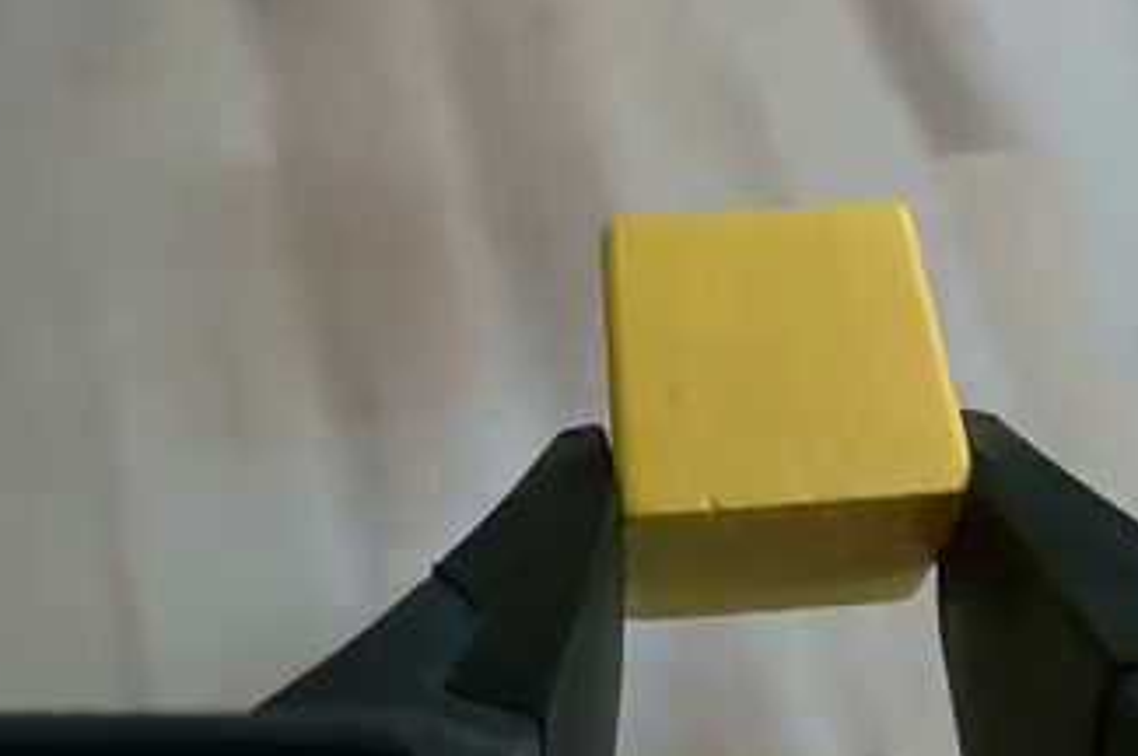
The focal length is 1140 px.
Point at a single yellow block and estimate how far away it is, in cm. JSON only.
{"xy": [779, 365], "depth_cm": 9.8}
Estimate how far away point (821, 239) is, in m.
0.105
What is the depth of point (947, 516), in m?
0.084
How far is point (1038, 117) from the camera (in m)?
0.345
